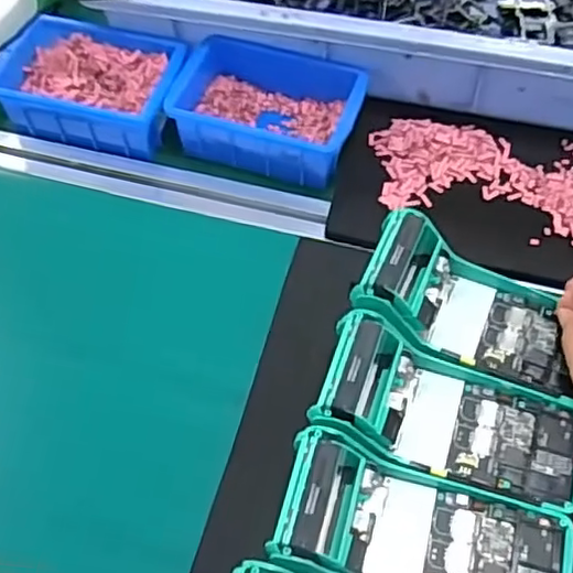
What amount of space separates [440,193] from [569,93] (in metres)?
0.13

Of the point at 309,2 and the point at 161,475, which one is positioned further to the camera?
the point at 161,475

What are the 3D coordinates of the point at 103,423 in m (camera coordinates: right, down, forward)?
(-0.215, 0.167, 0.772)

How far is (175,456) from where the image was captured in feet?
2.67

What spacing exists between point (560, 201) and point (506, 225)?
49mm

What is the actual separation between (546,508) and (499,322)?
130 mm

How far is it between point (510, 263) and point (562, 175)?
10.3 cm

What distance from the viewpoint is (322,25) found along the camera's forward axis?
0.53m

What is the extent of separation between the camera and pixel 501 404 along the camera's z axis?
42.1 cm

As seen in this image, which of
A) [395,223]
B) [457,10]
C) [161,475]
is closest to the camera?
[395,223]

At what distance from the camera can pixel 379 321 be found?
1.320ft

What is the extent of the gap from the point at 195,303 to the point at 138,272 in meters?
0.08

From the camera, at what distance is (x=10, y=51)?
1.876 ft

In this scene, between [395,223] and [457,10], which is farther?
[457,10]

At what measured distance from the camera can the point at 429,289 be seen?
0.45 metres

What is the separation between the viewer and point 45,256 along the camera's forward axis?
28.74 inches

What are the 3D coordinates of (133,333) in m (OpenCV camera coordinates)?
(-0.181, 0.061, 0.792)

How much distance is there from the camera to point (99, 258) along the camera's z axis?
0.77 m

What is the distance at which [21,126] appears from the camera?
578 mm

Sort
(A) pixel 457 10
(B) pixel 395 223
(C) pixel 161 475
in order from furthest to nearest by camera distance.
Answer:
(C) pixel 161 475, (A) pixel 457 10, (B) pixel 395 223

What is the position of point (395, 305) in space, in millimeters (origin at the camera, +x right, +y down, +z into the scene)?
(69, 15, 412)

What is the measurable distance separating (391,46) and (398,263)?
0.21 meters
